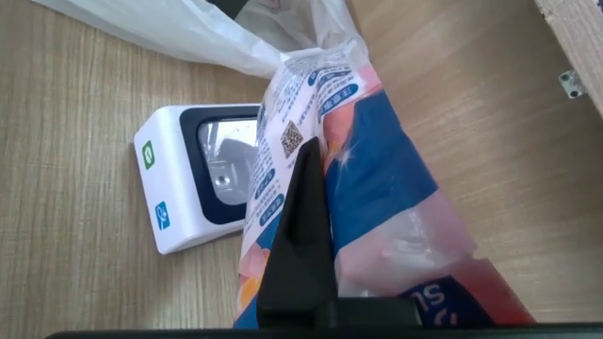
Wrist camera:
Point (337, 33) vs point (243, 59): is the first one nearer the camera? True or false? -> False
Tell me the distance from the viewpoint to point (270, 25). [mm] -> 374
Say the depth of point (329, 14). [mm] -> 354
